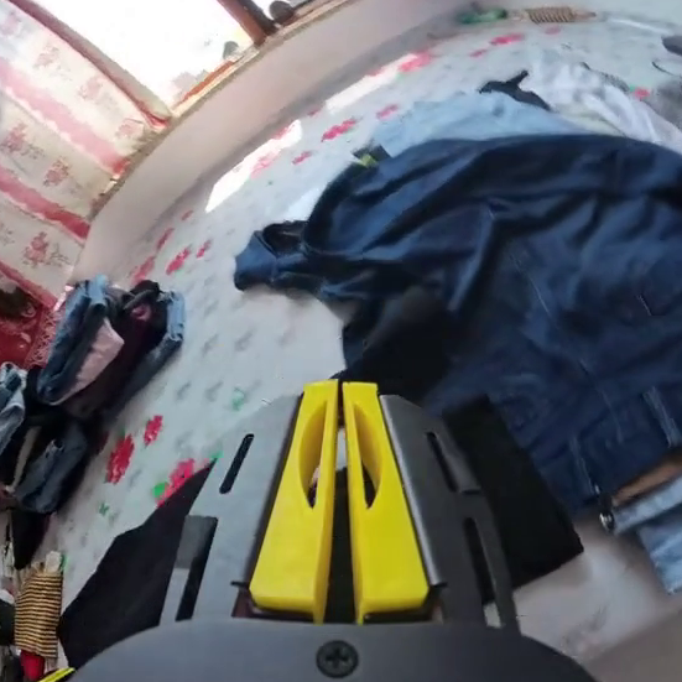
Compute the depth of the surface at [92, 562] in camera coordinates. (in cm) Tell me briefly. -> Estimated at 57.6 cm.
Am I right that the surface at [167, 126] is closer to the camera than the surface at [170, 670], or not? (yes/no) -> no
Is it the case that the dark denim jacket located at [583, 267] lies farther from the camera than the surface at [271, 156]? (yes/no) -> no
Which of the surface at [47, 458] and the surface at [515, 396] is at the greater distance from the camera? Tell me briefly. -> The surface at [47, 458], I'd say.
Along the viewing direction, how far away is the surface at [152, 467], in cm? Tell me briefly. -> Estimated at 61.4 cm.
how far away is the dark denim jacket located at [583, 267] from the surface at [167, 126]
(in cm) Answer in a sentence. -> They're about 174.8 cm apart.
